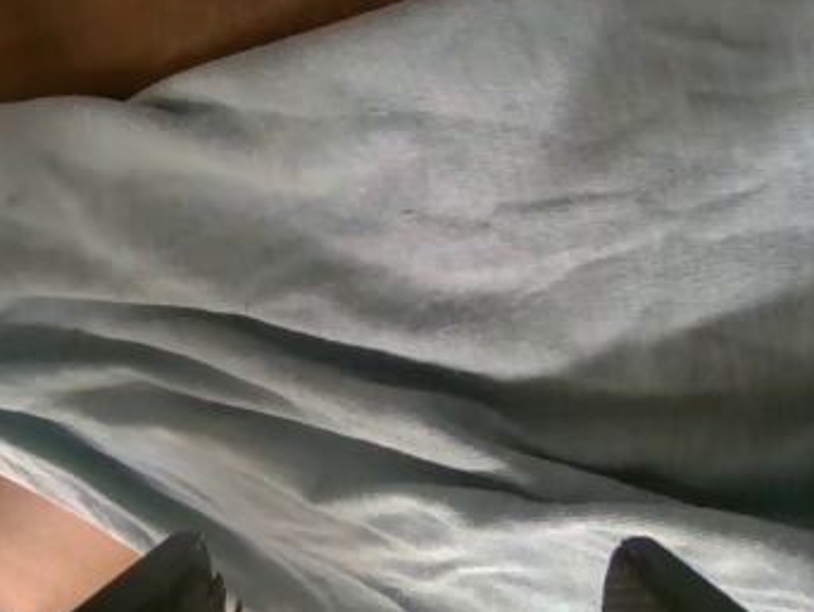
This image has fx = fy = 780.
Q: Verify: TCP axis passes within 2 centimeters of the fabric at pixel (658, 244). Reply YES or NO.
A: NO
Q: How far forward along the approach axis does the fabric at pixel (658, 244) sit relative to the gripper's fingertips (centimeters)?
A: 5.3 centimeters
